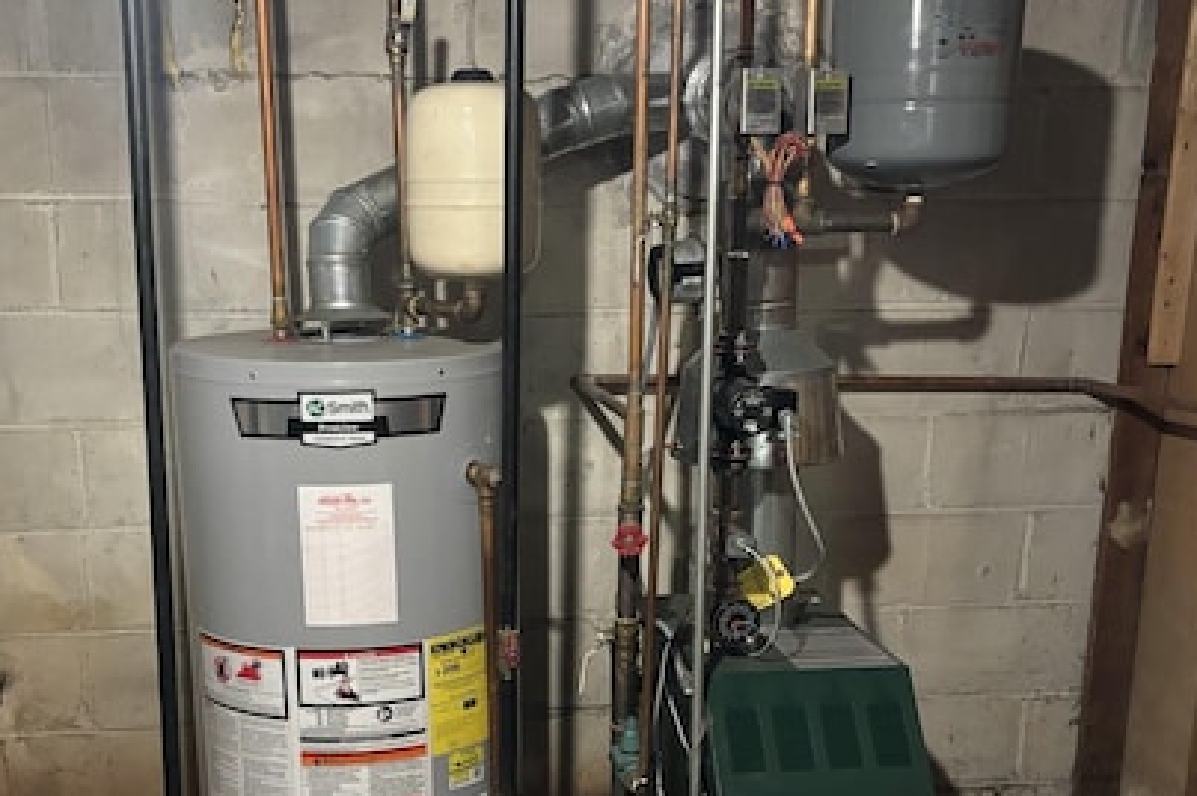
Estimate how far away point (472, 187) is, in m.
2.090
